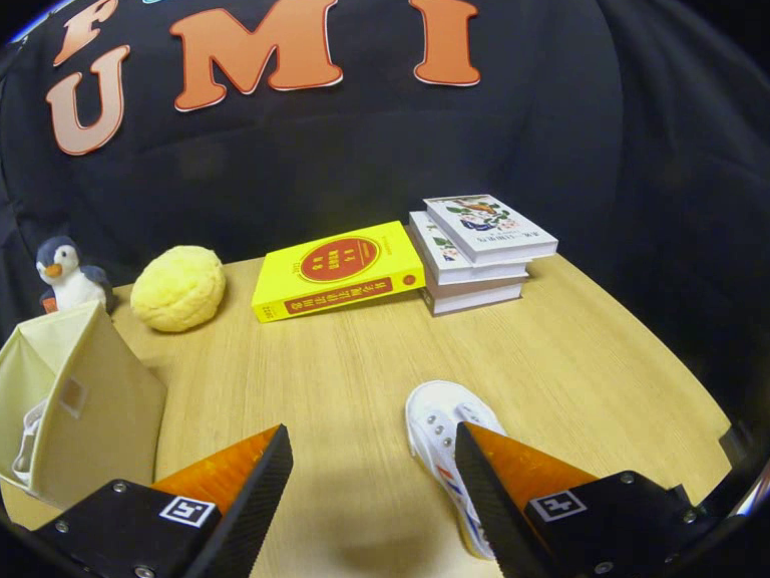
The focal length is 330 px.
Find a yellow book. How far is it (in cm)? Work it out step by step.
Pixel: (348, 267)
Endpoints: (254, 289), (417, 252)
Size in the image = √((417 − 254)² + (289 − 252)²) = 167 px
Real size ≈ 26.3 cm
Depth = focal length × real size ÷ size in the image = 330 × 26.3 ÷ 167 = 52.0 cm
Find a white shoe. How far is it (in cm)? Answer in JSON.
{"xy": [442, 405], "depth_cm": 28.7}
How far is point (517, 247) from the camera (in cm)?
45.8
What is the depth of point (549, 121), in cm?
61.5
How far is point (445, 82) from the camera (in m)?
0.55
